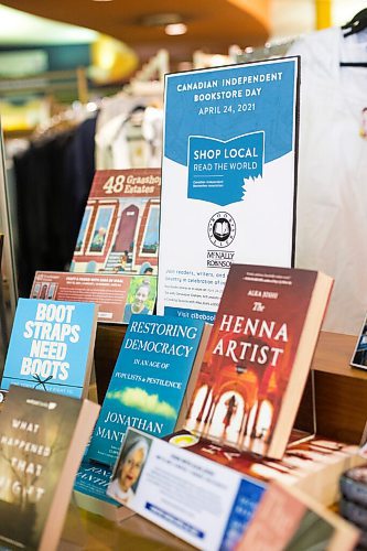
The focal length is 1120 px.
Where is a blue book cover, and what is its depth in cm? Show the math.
Position in the image: (148, 381)
Edges: (101, 462), (184, 319)
Apparent size = sqrt((184 - 101)**2 + (462 - 319)**2) = 165 px
Actual size ~ 19.5 cm
Distance from the camera = focal length * actual size / apparent size = 1120 * 19.5 / 165 = 132.4 cm
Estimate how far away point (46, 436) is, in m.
1.171
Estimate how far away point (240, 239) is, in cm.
136.2
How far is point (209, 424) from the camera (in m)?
1.195
